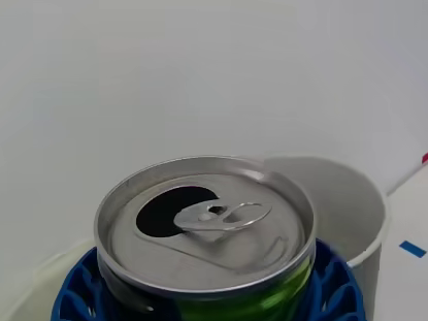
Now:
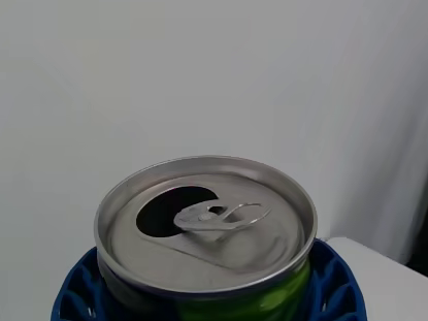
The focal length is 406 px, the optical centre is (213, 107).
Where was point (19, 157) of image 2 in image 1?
[126, 30]
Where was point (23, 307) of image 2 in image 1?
[146, 152]
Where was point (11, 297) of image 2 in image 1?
[137, 143]
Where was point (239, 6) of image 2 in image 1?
out of view
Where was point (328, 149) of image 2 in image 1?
[420, 46]
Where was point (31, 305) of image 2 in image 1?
[152, 152]
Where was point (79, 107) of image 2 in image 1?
out of view
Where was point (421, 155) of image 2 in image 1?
out of view
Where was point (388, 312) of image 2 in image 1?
out of view
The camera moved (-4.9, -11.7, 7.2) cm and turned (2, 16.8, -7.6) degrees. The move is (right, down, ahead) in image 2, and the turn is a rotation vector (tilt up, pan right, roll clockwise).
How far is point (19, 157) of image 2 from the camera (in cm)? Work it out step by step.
In image 1: (126, 30)
Lens distortion: small
With the camera's turn undone = (126, 30) rotated by (-2, -16.8, 7.6) degrees = (2, 17)
Shift in y = 17 − 157 = -140 px
Pixels from centre = 17 − 107 = -90 px
Depth = (focal length × move down − pixels from centre × move ahead) ÷ shift = (406 × (-11.7) − (-90) × 7.2) ÷ (-140) = (-4750.2 − (-648)) ÷ (-140) = -4102.2 ÷ (-140) = 29.3 cm
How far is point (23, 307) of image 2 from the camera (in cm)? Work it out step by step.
In image 1: (146, 152)
Lens distortion: small
With the camera's turn undone = (146, 152) rotated by (-2, -16.8, 7.6) degrees = (6, 153)
Shift in y = 153 − 307 = -154 px
Pixels from centre = 153 − 107 = 46 px
Depth = (focal length × move down − pixels from centre × move ahead) ÷ shift = (406 × (-11.7) − 46 × 7.2) ÷ (-154) = (-4750.2 − 331.2) ÷ (-154) = -5081.4 ÷ (-154) = 33.0 cm
